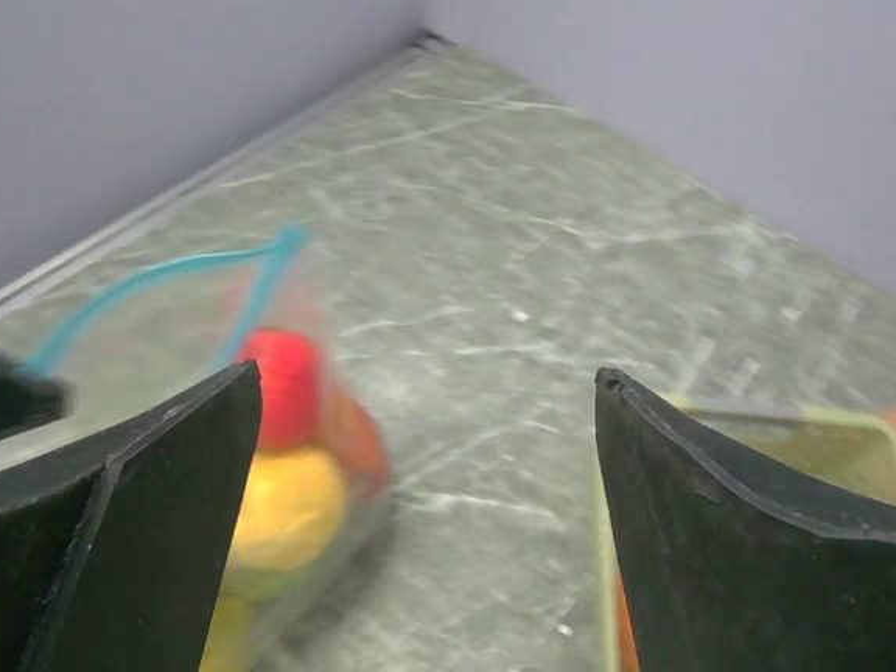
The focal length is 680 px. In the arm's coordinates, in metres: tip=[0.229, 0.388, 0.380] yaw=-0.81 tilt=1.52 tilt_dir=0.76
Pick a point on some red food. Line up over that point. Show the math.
Red food: pixel (283, 352)
Where the gripper would land: (436, 665)
Offset right in the image: about -0.084 m
Offset up in the image: about 0.125 m
Image right, in the arm's axes = (cos(yaw), sin(yaw)) = (cos(-0.81), sin(-0.81)) = (0.689, -0.724)
Image up, in the arm's axes = (-sin(yaw), cos(yaw)) = (0.724, 0.689)
Move = offset right * image right + offset up * image up = -0.084 * (0.689, -0.724) + 0.125 * (0.724, 0.689) = (0.033, 0.147) m
Target = tip + move = (0.229, 0.388) + (0.033, 0.147) = (0.262, 0.535) m
Distance to move = sqrt(0.033^2 + 0.147^2) = 0.151 m
Already lined up (within 0.02 m)? 0.151 >= 0.02, so no
